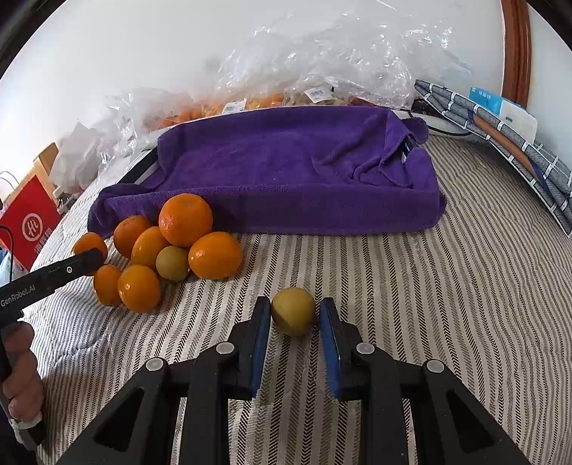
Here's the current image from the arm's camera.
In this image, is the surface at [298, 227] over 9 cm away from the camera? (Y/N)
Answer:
Y
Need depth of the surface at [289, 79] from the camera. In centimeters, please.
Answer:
approximately 37.7 cm
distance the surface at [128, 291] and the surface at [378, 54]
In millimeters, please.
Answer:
approximately 431 mm
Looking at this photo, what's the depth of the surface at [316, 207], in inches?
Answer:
approximately 6.1 in
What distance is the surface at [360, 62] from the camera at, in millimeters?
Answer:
approximately 308 mm
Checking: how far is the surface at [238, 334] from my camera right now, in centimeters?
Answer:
approximately 8.5 cm
